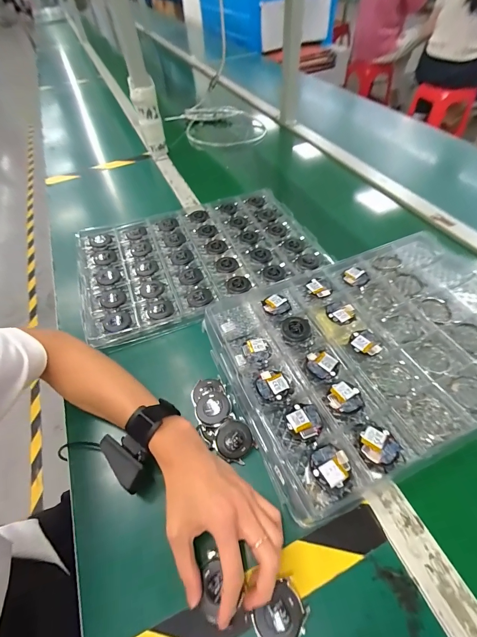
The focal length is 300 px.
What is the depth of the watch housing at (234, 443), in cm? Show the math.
Opposite edges: (231, 418), (231, 462)
Physical span ~ 5.3 cm
Apparent span = 462 - 418 = 44 px
Depth = focal length * physical span / apparent span = 300 * 5.3 / 44 = 36.1 cm
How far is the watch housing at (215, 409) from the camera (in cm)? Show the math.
Opposite edges: (195, 409), (231, 409)
Physical span ~ 4.6 cm
Apparent span = 231 - 195 = 36 px
Depth = focal length * physical span / apparent span = 300 * 4.6 / 36 = 38.3 cm
